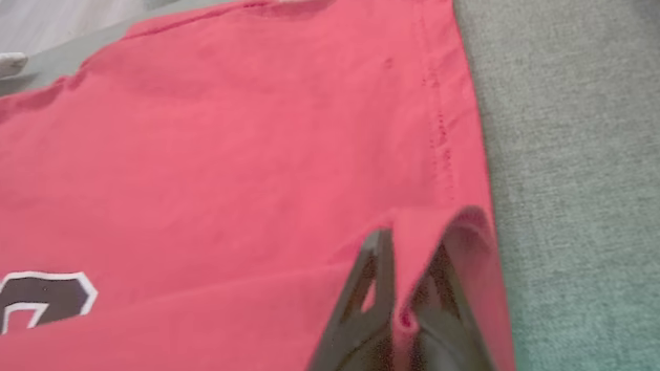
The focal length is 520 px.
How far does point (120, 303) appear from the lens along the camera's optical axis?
174 mm

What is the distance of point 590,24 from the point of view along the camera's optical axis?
0.177 metres

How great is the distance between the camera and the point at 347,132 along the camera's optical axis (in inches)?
7.20

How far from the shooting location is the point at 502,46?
186mm

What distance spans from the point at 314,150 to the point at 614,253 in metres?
0.103

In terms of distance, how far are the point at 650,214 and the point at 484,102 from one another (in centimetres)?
6.6

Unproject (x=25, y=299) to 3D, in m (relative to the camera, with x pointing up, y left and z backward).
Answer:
(-0.040, 0.106, -0.193)

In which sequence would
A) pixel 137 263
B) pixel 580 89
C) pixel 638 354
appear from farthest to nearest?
pixel 137 263 > pixel 580 89 > pixel 638 354

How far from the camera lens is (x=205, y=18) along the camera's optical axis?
25.5cm

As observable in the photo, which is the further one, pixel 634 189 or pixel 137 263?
pixel 137 263

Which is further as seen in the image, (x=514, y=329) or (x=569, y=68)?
(x=569, y=68)

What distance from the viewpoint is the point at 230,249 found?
0.170 metres

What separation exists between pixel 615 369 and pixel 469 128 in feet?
0.265

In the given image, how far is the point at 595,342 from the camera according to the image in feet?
0.383

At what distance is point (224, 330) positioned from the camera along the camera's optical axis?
13.1 cm

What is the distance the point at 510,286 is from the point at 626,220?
0.037 metres

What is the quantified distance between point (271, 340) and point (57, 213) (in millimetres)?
134

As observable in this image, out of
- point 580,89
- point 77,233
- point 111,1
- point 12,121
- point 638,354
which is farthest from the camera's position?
point 111,1

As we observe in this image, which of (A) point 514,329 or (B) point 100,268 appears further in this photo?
(B) point 100,268

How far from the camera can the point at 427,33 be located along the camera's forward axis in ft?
0.651

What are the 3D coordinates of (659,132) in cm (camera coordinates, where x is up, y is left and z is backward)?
(1.6, -9.7, -14.1)

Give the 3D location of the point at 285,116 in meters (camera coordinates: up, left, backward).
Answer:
(0.026, 0.016, -0.201)

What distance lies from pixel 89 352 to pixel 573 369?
4.86 inches
